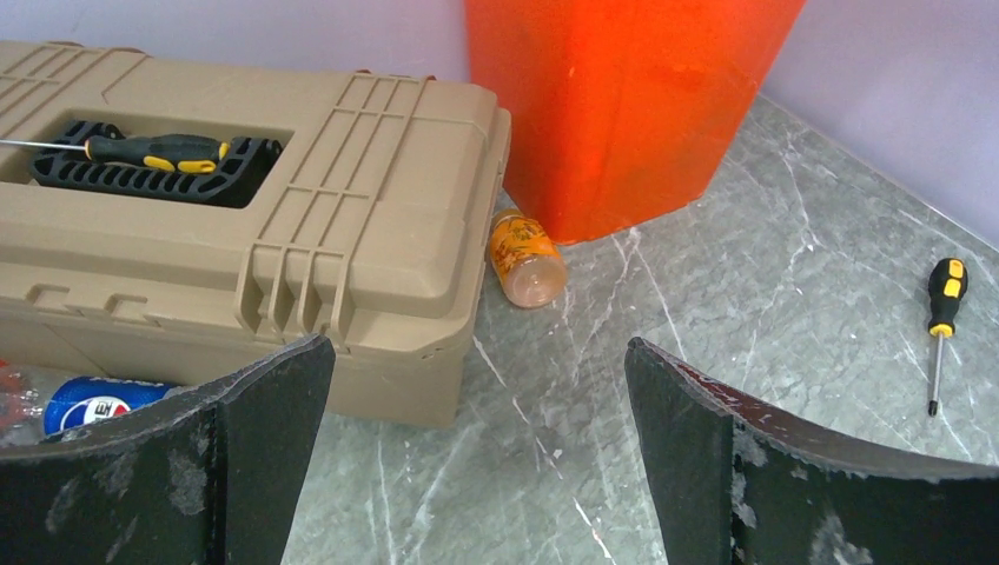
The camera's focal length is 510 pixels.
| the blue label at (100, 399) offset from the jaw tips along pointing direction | 92 mm |
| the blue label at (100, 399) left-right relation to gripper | left |
